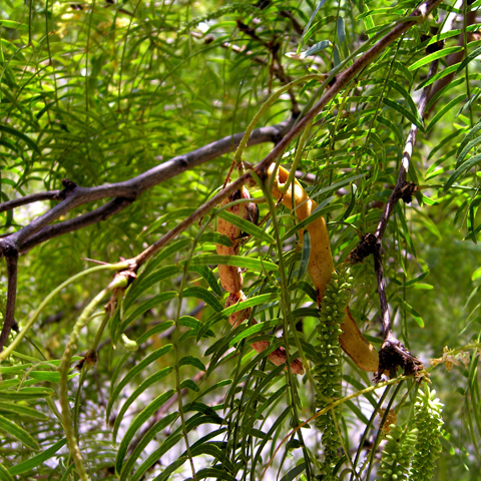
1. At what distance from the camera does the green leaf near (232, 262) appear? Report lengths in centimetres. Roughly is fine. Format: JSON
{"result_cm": 37}
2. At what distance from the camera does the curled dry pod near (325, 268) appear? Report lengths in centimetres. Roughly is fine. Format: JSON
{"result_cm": 38}
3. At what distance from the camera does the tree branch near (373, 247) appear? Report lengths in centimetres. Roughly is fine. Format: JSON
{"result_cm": 40}
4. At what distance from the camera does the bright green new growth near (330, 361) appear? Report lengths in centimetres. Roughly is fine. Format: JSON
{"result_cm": 37}
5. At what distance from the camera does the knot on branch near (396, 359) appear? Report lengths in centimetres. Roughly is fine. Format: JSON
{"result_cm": 37}
